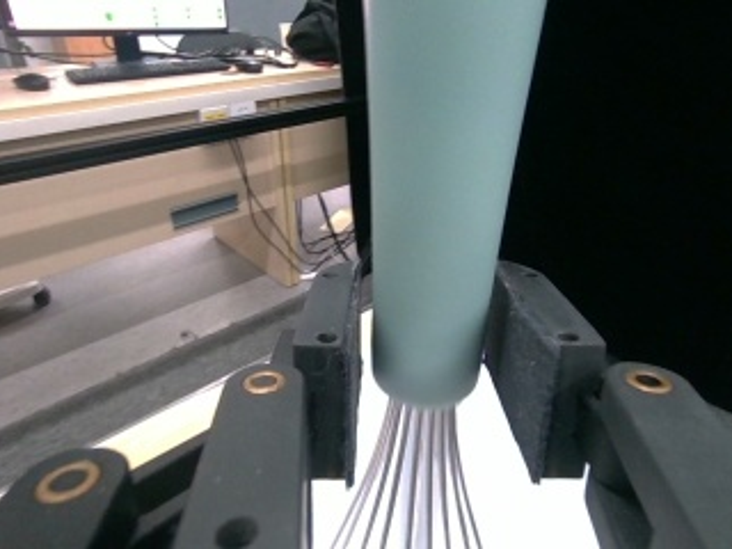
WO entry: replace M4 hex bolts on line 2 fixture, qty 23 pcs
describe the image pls A gripper holds a whisk-like tool with metal wires pointing down over a white surface, with a computer desk in the background.
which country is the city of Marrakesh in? Morocco
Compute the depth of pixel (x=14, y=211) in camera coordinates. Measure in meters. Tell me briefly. It's about 1.24 meters away.
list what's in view Whisk-like tool, gripper, desk, monitor, keyboard, mouse, cables
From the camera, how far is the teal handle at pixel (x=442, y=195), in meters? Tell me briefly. The depth is 0.08 meters.
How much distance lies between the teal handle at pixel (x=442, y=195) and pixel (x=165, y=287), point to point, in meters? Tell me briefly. They're about 2.02 meters apart.
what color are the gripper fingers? Black or dark gray
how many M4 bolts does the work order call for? It calls for 23 pcs.
